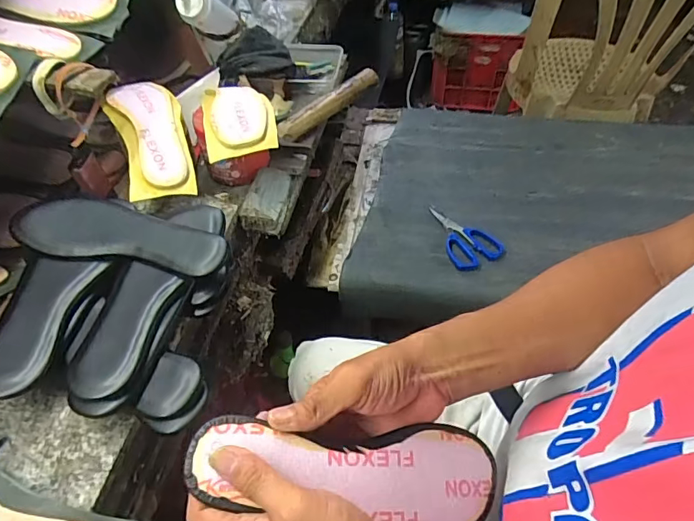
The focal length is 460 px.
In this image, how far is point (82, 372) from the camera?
1.439ft

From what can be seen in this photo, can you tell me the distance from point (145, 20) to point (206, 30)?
226 mm

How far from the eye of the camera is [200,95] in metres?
0.74

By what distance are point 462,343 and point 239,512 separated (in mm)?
209

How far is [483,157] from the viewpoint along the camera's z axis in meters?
0.94

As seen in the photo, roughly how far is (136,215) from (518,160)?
2.357 ft

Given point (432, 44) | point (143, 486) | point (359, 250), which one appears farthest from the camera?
point (432, 44)

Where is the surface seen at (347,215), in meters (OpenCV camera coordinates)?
(0.002, -0.084, 0.868)

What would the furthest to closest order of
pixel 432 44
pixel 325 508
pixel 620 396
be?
pixel 432 44, pixel 620 396, pixel 325 508

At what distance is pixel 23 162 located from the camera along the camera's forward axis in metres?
0.67

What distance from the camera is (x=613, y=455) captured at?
276 mm

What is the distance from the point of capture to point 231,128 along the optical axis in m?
0.62

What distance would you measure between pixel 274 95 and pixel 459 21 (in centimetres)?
105.5

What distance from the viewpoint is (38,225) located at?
524mm

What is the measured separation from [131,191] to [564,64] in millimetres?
1212

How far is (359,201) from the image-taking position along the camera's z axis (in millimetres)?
890

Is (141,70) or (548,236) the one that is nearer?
(548,236)

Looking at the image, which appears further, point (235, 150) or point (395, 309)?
point (395, 309)

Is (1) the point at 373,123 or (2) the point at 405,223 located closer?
(2) the point at 405,223

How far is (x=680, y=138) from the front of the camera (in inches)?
37.79

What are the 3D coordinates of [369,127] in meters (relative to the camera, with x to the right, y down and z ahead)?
(0.051, -0.297, 1.036)

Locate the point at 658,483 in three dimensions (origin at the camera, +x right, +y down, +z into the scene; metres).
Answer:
(0.161, 0.115, 0.240)

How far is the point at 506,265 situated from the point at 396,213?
0.696 ft
